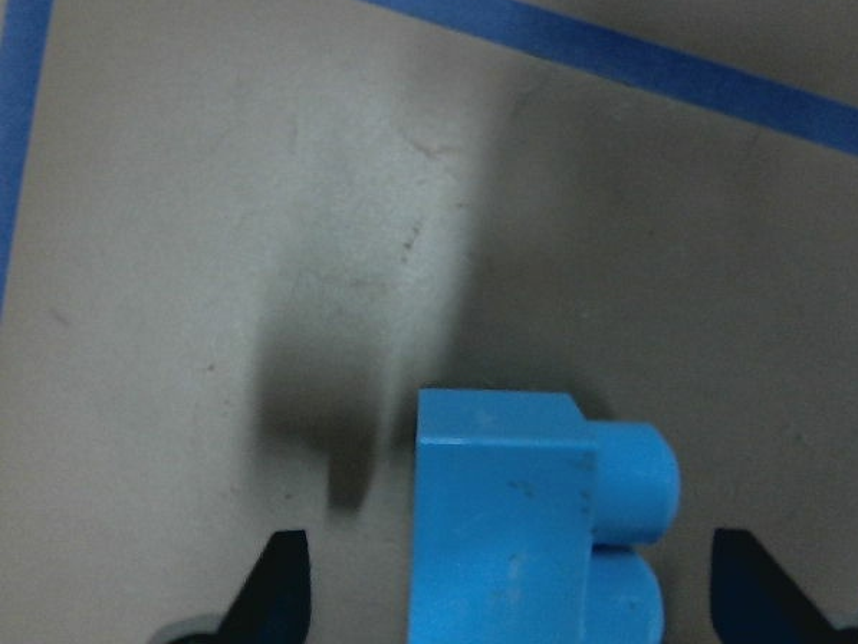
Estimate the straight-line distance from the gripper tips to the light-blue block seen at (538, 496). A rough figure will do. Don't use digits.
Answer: thirty-four millimetres
